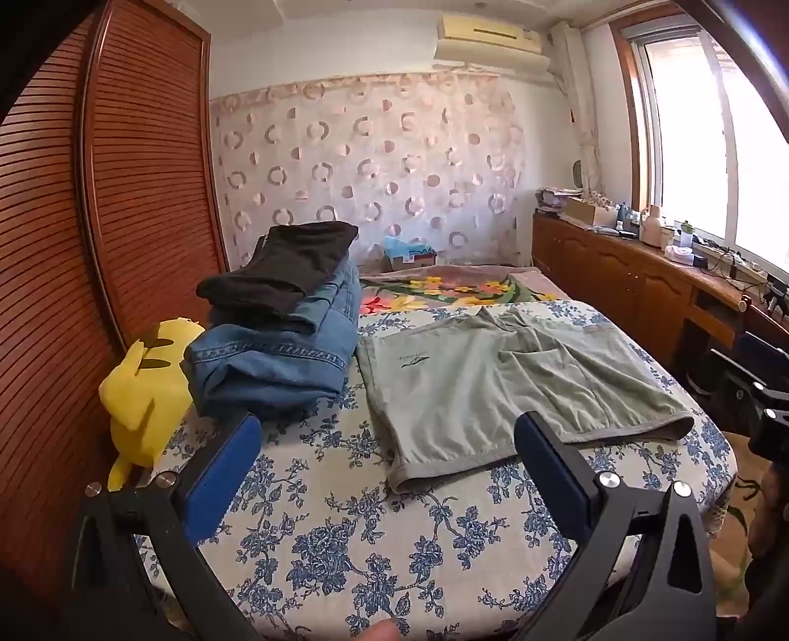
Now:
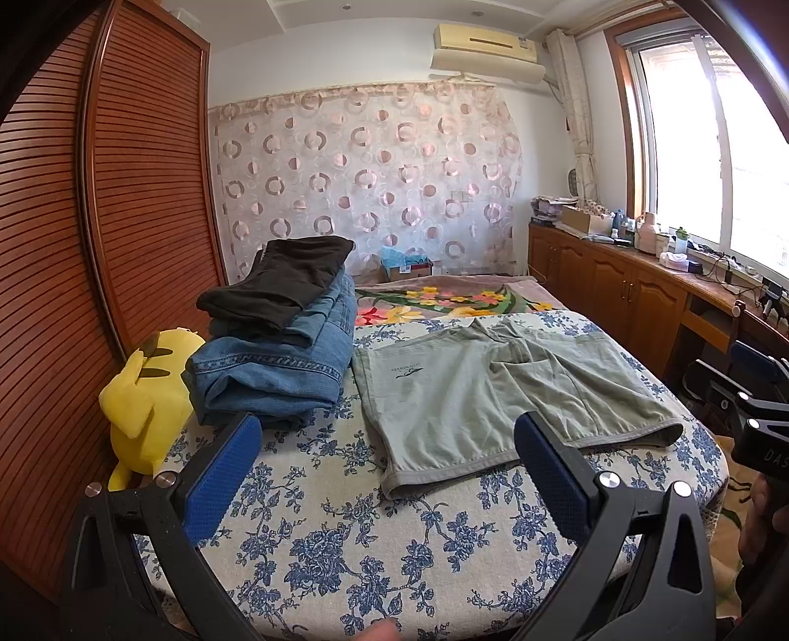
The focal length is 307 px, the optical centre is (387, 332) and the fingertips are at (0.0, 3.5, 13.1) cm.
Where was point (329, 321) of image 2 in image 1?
[333, 308]
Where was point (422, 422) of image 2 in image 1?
[430, 412]
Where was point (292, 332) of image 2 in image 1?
[295, 318]
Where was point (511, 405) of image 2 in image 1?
[520, 395]
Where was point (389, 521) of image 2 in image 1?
[396, 517]
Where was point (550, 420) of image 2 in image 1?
[561, 412]
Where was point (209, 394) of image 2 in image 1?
[209, 383]
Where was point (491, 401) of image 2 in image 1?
[501, 391]
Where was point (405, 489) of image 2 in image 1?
[413, 482]
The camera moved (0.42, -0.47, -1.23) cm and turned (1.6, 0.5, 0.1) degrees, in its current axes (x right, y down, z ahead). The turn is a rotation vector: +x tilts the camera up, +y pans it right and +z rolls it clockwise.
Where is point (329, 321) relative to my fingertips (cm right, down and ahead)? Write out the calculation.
In image 1: (333, 308)
Lens distortion: small
Corrected for the turn = (333, 308) rotated by (-1.6, -0.5, -0.1) degrees = (330, 317)
Parallax in y = 317 − 321 = -4 px, too small to triangulate
Depth by eye ≈ 38.1 cm
Right of the camera = (x − centre x) × depth ÷ focal length = (329 − 387) × 38.1 ÷ 307 = -7.2 cm
Down from the camera = (y − centre y) × depth ÷ focal length = (321 − 332) × 38.1 ÷ 307 = -1.4 cm
From the fingertips = (right, down, depth) − fingertips = (-7.2, -1.4, 38.1) − (0.0, 3.5, 13.1) = (-7.2, -4.9, 25.0) cm
Is that point where the fingertips would close? no
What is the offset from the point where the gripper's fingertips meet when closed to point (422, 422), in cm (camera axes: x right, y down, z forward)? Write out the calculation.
In image 1: (430, 412)
Lens distortion: small
Corrected for the turn = (430, 412) rotated by (-1.6, -0.5, -0.1) degrees = (428, 421)
Parallax in x = 428 − 422 = 6 px, too small to triangulate
Depth by eye ≈ 32.1 cm
Right of the camera ≈ 3.9 cm
Down from the camera ≈ 9.7 cm
From the fingertips = (right, down, depth) − fingertips = (3.9, 9.7, 32.1) − (0.0, 3.5, 13.1) = (3.9, 6.2, 19.0) cm
Is that point where the fingertips would close? no
